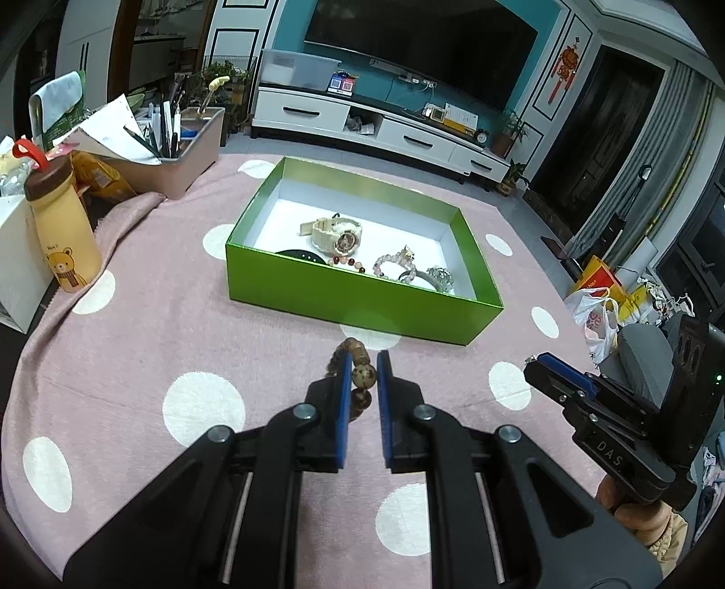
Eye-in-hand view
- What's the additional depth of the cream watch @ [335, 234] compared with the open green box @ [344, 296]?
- 7.1cm
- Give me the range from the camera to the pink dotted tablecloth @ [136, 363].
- 17.8cm
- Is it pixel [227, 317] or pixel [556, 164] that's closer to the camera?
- Pixel [227, 317]
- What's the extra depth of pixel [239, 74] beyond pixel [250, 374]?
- 105.7cm
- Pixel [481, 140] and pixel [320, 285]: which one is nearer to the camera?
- Pixel [320, 285]
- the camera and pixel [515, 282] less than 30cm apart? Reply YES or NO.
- NO
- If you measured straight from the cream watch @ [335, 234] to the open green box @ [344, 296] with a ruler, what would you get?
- 10.2cm
